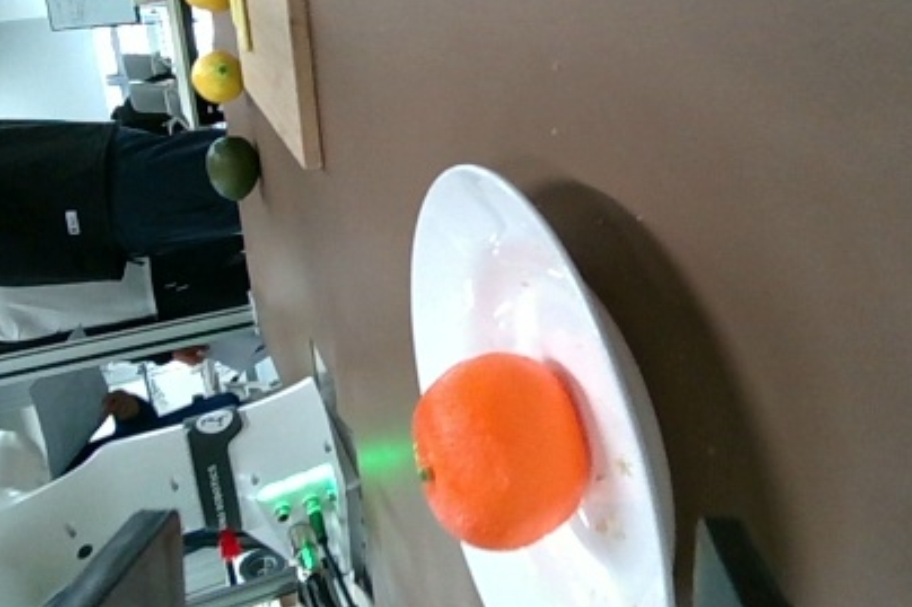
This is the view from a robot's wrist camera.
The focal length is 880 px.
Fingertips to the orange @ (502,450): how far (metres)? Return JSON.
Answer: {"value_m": 0.154}
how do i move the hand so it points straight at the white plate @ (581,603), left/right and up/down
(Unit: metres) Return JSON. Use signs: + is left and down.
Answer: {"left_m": -0.043, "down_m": 0.114}
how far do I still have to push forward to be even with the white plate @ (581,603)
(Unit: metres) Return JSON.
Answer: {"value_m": 0.170}
